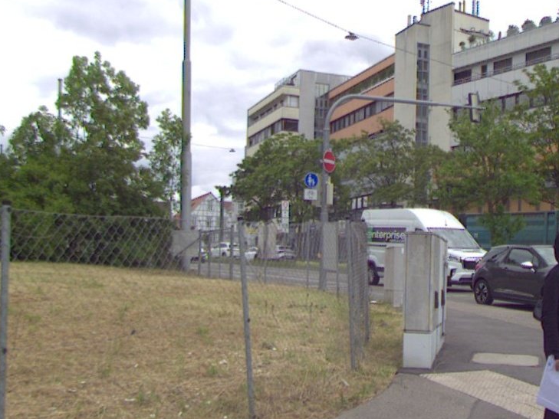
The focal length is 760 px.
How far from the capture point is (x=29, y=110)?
82.2ft

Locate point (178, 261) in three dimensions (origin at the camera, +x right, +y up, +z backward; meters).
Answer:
(-3.56, -1.78, -27.05)

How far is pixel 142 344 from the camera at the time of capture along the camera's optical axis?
26.1 ft

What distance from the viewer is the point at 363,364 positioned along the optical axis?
25.3 feet

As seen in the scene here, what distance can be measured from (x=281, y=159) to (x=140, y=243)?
4973cm

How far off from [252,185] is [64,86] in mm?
53169

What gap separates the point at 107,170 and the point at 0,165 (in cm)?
366

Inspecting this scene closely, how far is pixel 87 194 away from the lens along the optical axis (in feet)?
80.9

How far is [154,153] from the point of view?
2711 cm

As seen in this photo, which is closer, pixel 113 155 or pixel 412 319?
pixel 412 319

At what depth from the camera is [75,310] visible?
9.53m

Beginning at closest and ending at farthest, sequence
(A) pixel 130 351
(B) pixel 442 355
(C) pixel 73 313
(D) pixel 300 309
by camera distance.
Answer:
(A) pixel 130 351
(B) pixel 442 355
(C) pixel 73 313
(D) pixel 300 309

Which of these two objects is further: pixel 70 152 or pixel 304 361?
pixel 70 152

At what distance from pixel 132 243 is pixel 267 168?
169 feet

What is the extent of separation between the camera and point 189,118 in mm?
27321

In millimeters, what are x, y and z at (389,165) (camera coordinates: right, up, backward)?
(9734, 3728, -66951)

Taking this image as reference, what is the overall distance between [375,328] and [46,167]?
1598cm

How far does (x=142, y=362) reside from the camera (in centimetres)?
721

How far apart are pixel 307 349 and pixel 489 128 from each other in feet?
80.6

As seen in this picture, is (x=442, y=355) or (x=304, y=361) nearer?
(x=304, y=361)

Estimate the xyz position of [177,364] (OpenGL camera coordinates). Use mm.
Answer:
(-954, -1408, -7142)

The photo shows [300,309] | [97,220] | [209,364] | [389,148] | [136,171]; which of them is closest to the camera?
[209,364]

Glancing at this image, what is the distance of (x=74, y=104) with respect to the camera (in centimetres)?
2767
